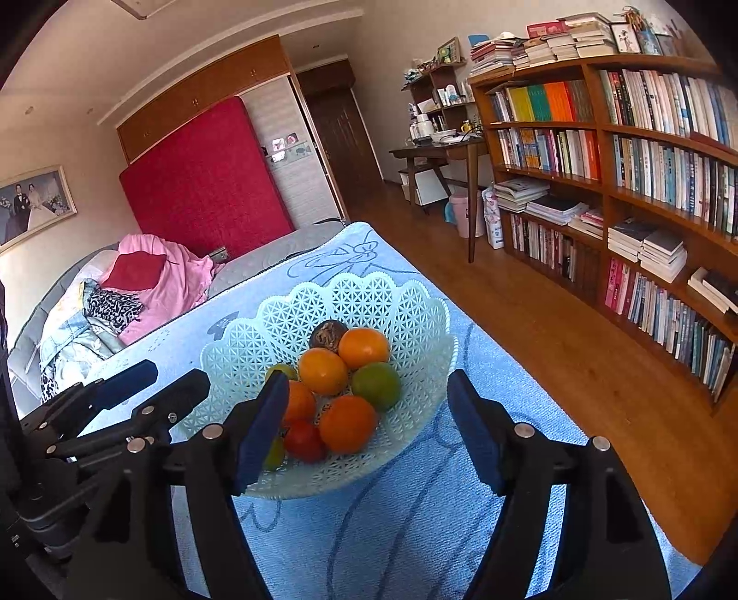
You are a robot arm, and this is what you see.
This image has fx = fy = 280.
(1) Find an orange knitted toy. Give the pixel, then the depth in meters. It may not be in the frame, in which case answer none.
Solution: none
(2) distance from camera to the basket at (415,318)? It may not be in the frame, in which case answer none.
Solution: 0.22 m.
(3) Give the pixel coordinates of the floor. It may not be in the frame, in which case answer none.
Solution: (530,333)
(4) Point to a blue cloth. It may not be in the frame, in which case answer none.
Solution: (392,530)
